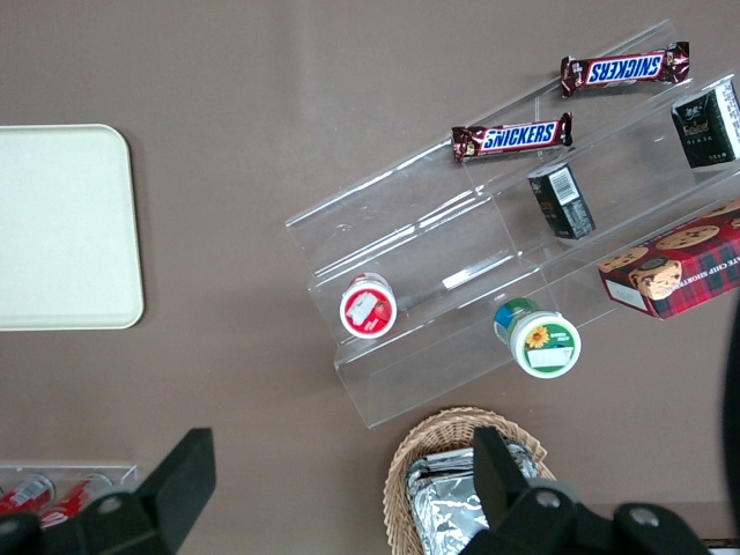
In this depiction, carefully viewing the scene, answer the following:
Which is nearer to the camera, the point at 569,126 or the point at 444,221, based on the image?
the point at 569,126

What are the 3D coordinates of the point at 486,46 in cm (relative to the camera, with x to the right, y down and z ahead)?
(12.7, -26.5, 53.6)

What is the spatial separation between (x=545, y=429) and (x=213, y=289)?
47.3 centimetres

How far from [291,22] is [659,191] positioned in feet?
1.57

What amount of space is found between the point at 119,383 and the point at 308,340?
10.04 inches

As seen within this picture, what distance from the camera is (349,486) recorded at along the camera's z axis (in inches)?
24.72

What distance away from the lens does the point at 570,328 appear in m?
0.34

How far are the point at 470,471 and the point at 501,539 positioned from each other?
507mm

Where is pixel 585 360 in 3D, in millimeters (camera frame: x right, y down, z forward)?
(270, 112, 596)

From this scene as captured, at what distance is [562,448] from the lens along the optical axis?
0.62 metres

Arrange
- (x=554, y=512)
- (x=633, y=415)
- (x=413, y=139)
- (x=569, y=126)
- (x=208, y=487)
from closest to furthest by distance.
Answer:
1. (x=554, y=512)
2. (x=208, y=487)
3. (x=569, y=126)
4. (x=413, y=139)
5. (x=633, y=415)

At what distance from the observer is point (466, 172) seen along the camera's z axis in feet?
1.83

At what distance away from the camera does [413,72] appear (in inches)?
21.31

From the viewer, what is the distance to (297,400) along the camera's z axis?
60.9 cm

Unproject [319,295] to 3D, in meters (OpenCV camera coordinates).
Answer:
(-0.072, 0.027, 0.574)

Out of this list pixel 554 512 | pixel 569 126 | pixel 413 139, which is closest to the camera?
pixel 554 512

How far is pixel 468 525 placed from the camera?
1.758ft

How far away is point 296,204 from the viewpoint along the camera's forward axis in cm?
56.5

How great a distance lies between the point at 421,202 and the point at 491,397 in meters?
0.27

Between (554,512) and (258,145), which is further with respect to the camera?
(258,145)

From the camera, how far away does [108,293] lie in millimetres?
582

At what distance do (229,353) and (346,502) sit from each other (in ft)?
0.85

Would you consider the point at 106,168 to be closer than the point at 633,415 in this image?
Yes
